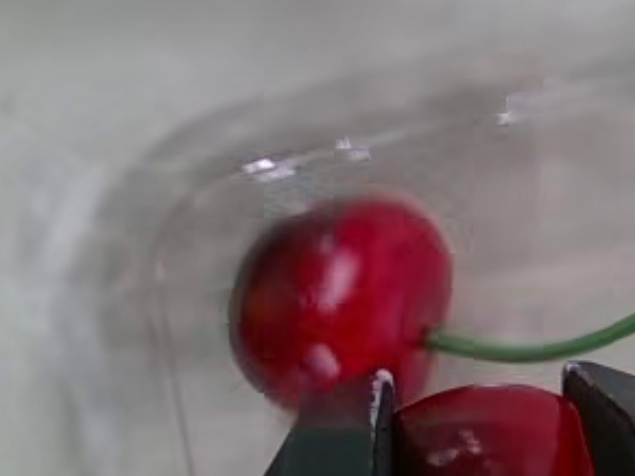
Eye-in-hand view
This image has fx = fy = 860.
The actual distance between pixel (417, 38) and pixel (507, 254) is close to 38 mm.
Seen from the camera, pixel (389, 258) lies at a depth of 112 mm.
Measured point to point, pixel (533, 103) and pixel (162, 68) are 62 mm apart.
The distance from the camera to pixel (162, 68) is 150 mm.
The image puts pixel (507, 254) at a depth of 132 mm.
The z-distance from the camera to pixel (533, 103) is 137 mm.
